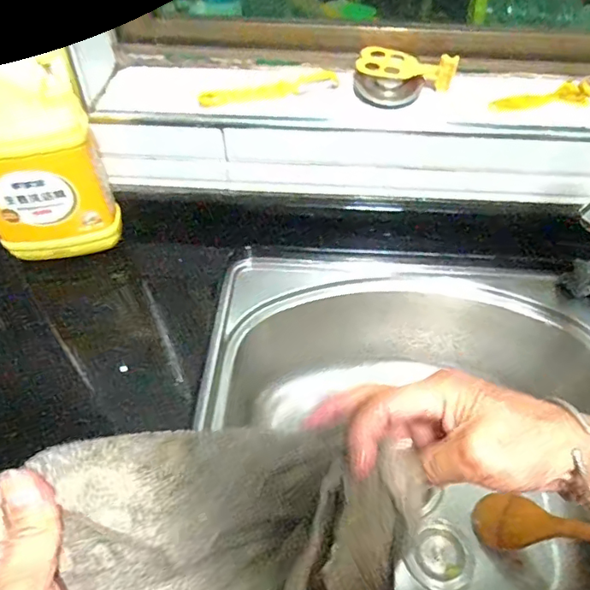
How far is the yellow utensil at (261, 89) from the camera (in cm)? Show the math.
Edge pixels: (198, 102), (337, 77)
Actual span ~ 17.7 cm
Apparent span = sqrt((337 - 198)**2 + (102 - 77)**2) = 141 px
Focal length ~ 530 px
Depth = focal length * actual span / apparent span = 530 * 17.7 / 141 = 66.5 cm
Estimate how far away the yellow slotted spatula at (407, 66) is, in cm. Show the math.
Edge pixels: (357, 57), (455, 74)
Actual span ~ 12.5 cm
Apparent span = sqrt((455 - 357)**2 + (74 - 57)**2) = 99 px
Depth = focal length * actual span / apparent span = 530 * 12.5 / 99 = 66.9 cm
